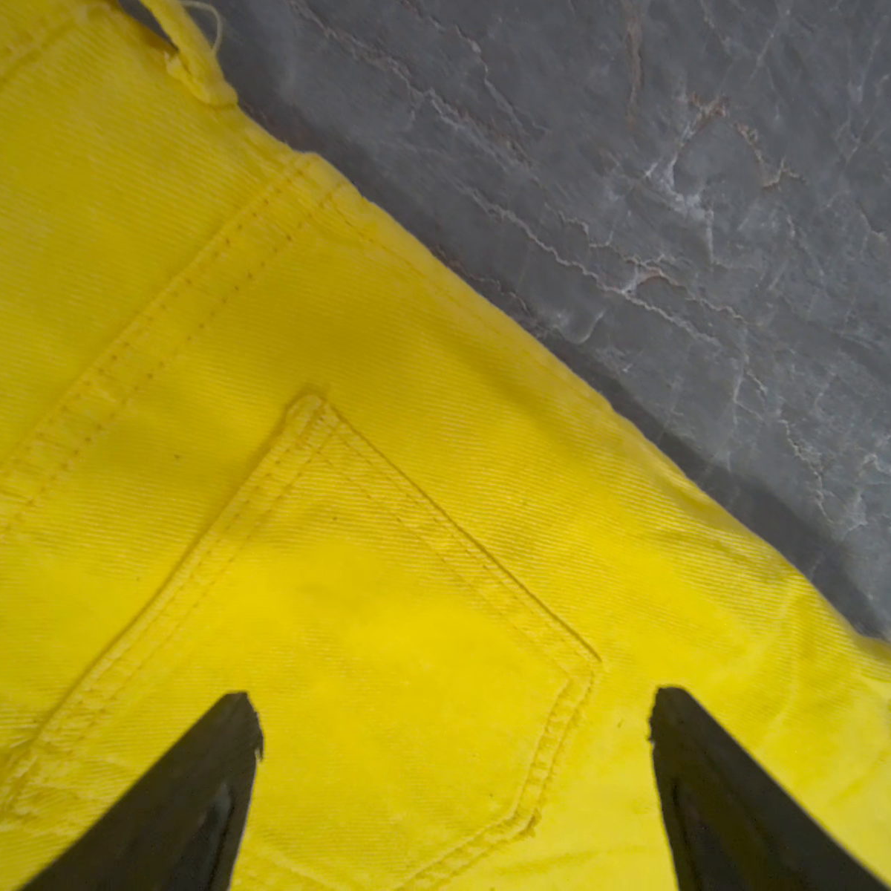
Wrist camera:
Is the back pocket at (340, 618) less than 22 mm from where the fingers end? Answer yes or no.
no
